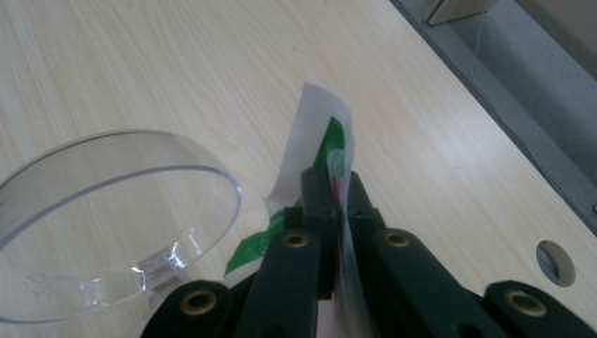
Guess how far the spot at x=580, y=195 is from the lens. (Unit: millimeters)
1171 mm
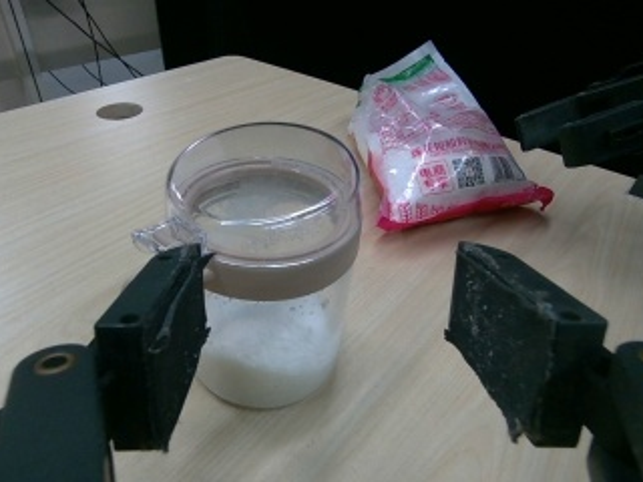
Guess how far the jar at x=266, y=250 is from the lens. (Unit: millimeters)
150 mm
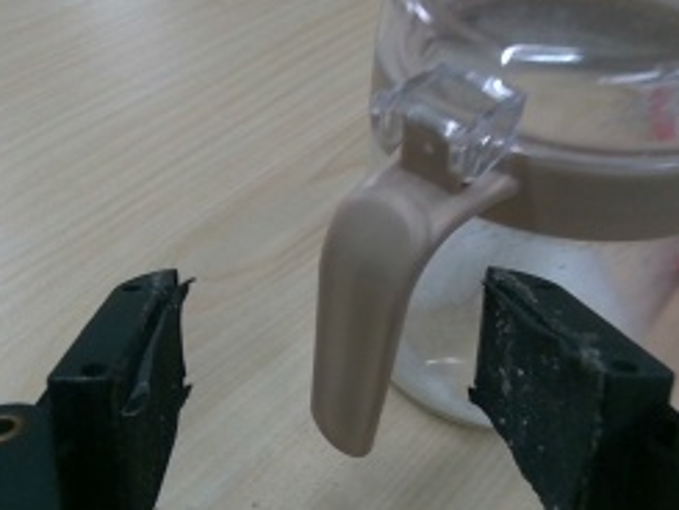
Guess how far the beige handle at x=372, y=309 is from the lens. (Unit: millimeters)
104 mm
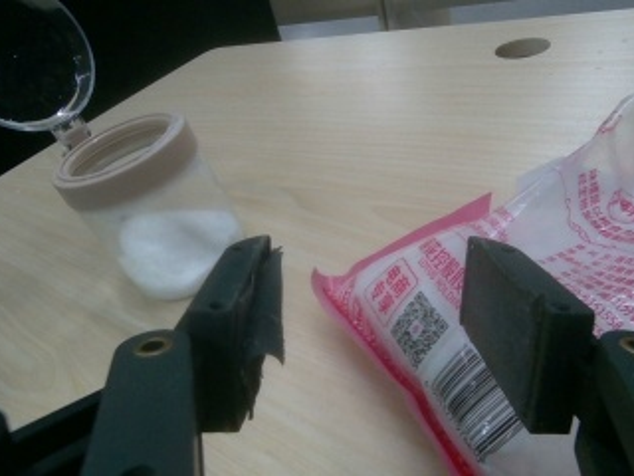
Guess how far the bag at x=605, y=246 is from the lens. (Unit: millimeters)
147 mm
